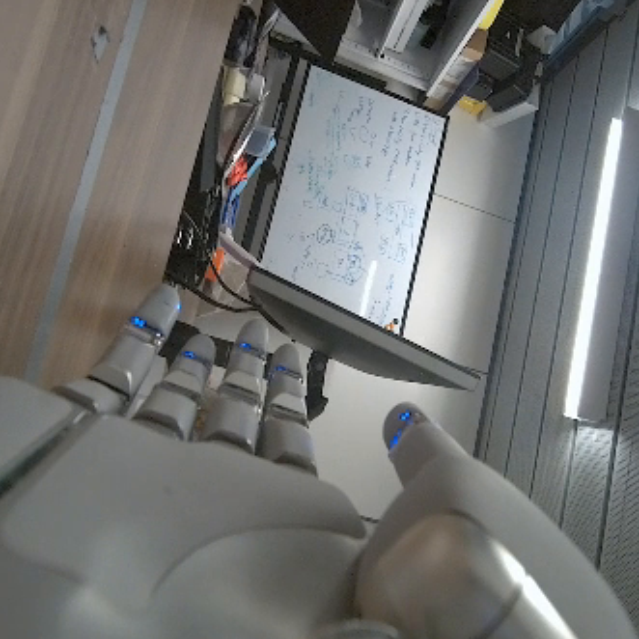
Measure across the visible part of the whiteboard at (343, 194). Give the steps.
Real span ≈ 72.8 cm
Edge pixels: (282, 179), (425, 215)
Span in pixels = √((425 − 282)² + (215 − 179)²) = 147 px
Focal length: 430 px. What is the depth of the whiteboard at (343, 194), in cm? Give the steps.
Distance from the camera = focal length × real span / span in pixels = 430 × 72.8 / 147 = 213.0 cm
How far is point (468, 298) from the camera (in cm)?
246.6
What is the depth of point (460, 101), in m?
2.440
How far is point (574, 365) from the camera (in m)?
1.729
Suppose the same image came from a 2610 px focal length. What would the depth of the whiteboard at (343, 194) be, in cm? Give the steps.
Distance from the camera = focal length × real span / span in pixels = 2610 × 72.8 / 147 = 1292.6 cm
